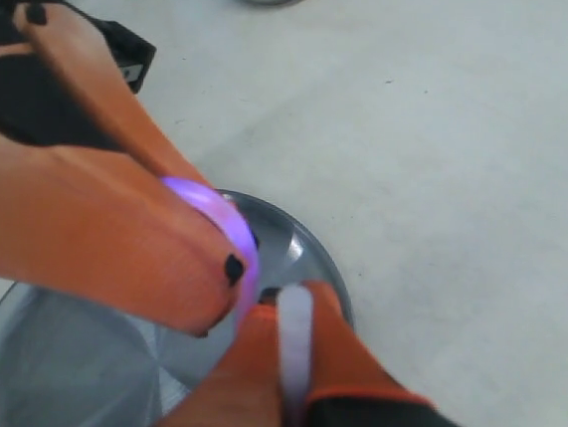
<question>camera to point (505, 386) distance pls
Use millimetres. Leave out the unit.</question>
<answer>264</answer>
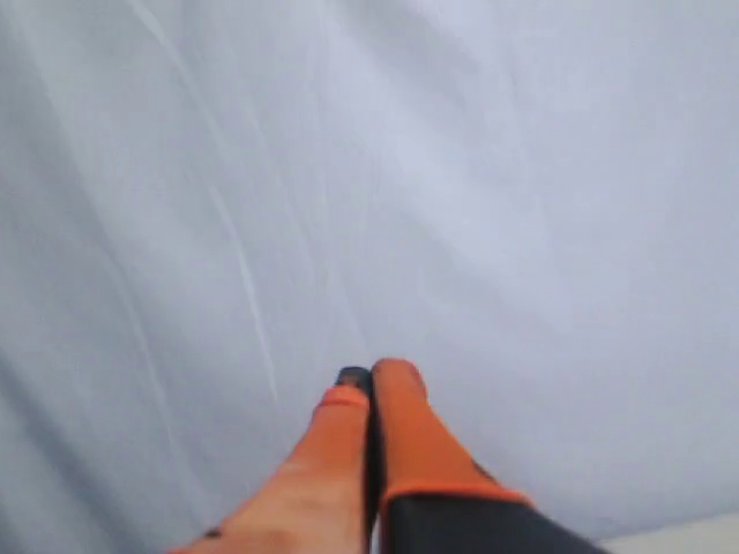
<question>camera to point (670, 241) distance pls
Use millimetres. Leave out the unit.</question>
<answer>464</answer>
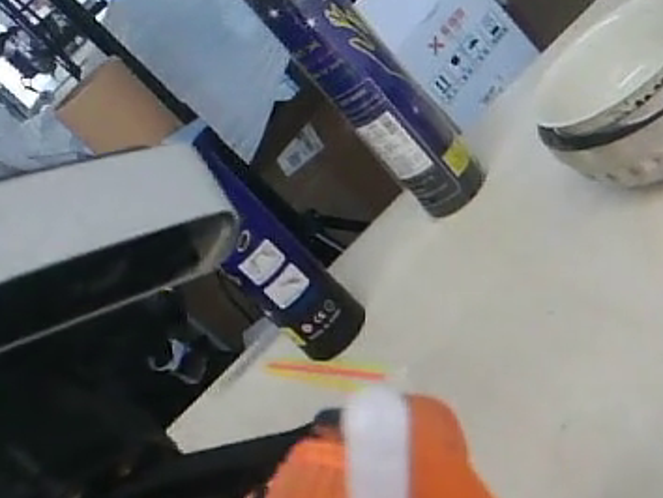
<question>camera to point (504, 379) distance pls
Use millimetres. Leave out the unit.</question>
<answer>568</answer>
